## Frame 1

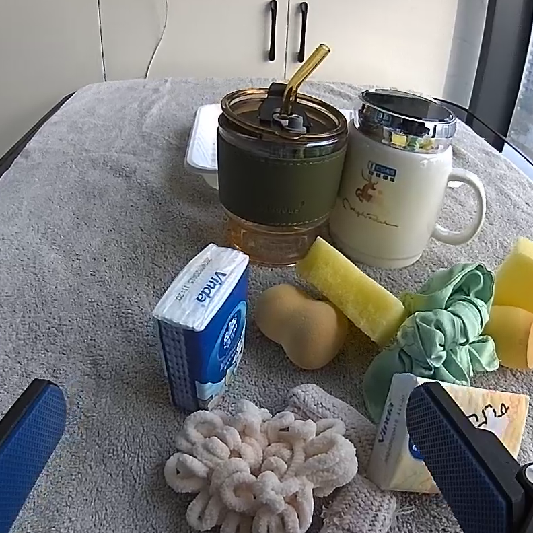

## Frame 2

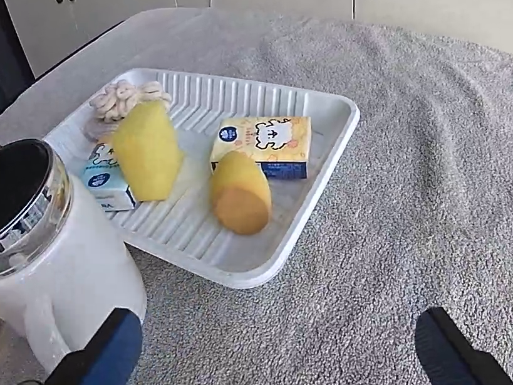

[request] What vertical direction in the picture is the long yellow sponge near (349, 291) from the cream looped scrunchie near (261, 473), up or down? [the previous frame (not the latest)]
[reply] up
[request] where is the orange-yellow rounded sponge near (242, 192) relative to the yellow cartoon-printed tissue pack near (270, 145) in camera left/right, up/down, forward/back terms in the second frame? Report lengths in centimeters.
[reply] 1.8 centimeters to the left, 3.7 centimeters down, 3.7 centimeters back
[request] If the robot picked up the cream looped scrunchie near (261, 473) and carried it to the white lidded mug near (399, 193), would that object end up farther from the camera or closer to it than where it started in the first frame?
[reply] farther
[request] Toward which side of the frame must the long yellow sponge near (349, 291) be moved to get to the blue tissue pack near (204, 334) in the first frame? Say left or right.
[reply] left
